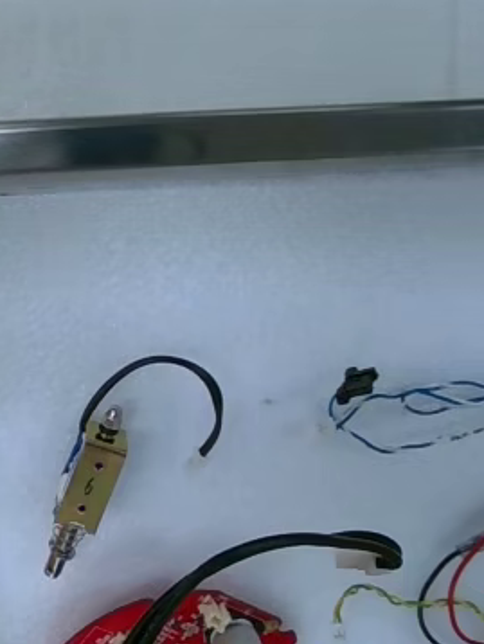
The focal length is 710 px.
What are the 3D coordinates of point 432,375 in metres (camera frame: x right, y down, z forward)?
(0.060, 0.017, 0.232)

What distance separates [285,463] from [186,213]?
0.09 m

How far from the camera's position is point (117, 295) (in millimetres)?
204

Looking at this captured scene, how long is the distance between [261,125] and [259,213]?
3.5cm

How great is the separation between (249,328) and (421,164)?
0.07 meters

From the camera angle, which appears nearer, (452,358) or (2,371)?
(2,371)

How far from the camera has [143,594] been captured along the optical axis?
23.2 cm

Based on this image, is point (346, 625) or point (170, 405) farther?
point (346, 625)

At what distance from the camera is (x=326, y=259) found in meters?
0.21

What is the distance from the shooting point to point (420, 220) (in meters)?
0.22

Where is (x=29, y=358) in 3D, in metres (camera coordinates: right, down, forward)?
(-0.062, 0.011, 0.203)

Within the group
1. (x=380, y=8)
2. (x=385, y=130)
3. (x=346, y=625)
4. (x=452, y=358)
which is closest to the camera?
(x=385, y=130)

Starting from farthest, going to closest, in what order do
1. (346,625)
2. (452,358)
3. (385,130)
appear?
(346,625) → (452,358) → (385,130)

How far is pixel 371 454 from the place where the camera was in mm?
235

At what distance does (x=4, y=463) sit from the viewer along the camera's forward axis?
0.21 m

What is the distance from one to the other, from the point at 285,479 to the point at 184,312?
0.07 m

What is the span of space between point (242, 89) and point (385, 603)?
180 mm

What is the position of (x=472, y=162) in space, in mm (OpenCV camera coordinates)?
(65, -45, 216)

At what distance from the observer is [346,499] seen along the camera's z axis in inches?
9.36

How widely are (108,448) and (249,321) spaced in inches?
2.22

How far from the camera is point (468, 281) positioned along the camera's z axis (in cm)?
22.6

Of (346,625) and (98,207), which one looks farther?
(346,625)

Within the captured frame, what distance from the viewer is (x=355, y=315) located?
22.1cm
